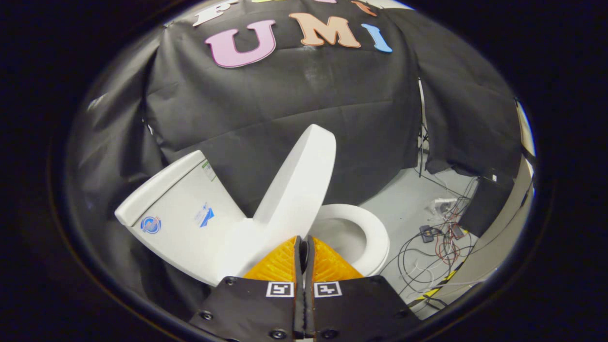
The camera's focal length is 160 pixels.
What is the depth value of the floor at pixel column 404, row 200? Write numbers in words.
eighty-five centimetres
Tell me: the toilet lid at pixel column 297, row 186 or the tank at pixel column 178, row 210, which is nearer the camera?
the toilet lid
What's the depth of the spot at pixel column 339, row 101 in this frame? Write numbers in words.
sixty-two centimetres
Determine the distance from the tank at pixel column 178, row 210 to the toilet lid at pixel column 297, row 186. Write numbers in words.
thirty-two centimetres
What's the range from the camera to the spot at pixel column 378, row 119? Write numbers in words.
seventy centimetres
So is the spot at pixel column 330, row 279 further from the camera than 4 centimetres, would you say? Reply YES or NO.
YES
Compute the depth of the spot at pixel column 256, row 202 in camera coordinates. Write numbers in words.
seventy-three centimetres
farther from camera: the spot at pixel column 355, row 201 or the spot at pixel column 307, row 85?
the spot at pixel column 355, row 201
